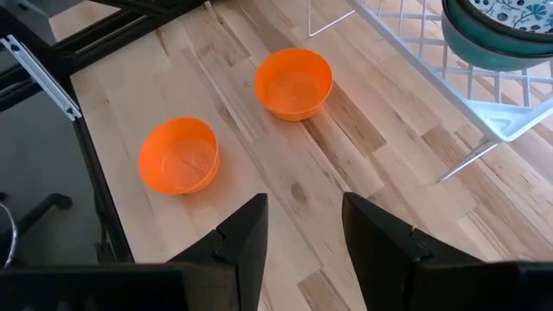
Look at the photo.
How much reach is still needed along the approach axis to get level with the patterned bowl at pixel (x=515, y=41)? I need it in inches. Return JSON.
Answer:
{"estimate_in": 5.2}
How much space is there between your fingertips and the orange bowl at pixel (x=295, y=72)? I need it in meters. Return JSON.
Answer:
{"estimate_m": 0.401}
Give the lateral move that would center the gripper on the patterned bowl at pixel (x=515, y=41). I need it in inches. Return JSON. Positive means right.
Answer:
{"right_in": 6.6}
